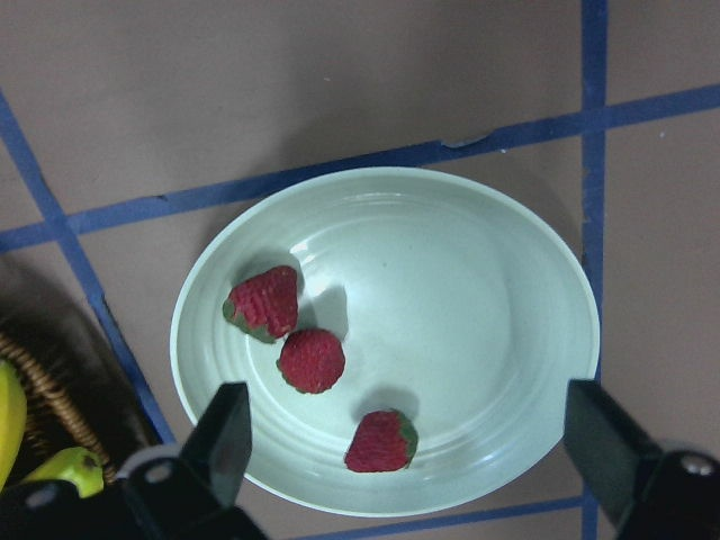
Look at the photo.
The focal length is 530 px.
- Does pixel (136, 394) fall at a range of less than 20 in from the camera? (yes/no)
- Yes.
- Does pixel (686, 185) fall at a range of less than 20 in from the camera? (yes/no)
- Yes.
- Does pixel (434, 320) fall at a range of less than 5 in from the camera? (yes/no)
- No.
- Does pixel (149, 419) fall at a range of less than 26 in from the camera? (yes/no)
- Yes.
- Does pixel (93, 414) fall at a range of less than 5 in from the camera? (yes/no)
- No.
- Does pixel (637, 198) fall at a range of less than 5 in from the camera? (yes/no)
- No.
